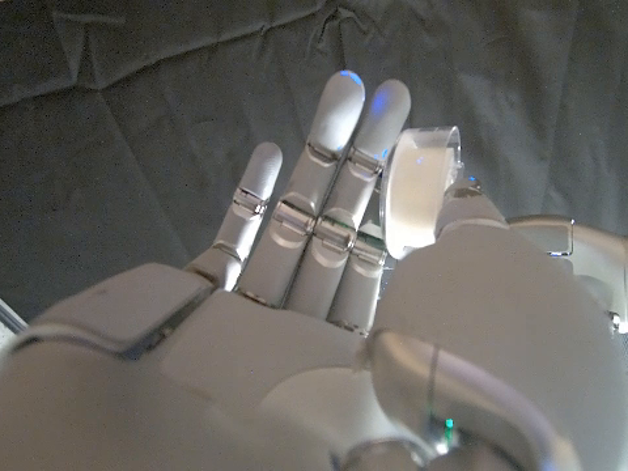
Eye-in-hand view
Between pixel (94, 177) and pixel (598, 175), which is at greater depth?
pixel (598, 175)
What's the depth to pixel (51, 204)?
52.9 cm
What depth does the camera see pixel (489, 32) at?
49.6 cm
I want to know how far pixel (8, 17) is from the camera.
42.0 cm
